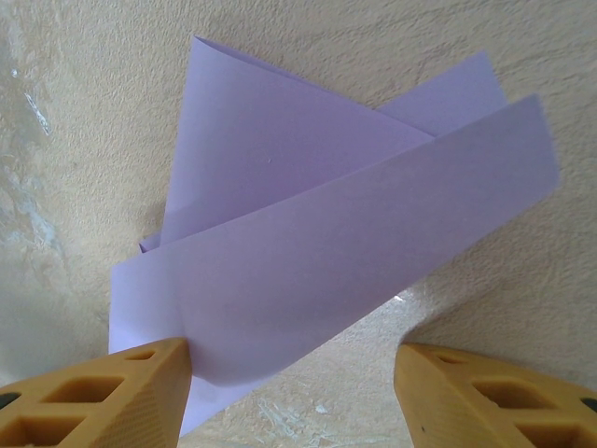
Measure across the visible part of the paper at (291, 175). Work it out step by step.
True span ≈ 6.9 cm
Edges: (203, 40), (377, 305)
Span in the image = sqrt((377 - 203)^2 + (305 - 40)^2) = 317 px
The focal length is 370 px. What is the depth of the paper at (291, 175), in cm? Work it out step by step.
Distance from the camera = focal length * true span / span in the image = 370 * 6.9 / 317 = 8.1 cm
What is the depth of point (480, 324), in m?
0.078
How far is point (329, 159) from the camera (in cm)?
7.5
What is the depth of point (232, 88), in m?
0.078
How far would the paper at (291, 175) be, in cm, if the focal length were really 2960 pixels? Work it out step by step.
Distance from the camera = focal length * true span / span in the image = 2960 * 6.9 / 317 = 64.4 cm
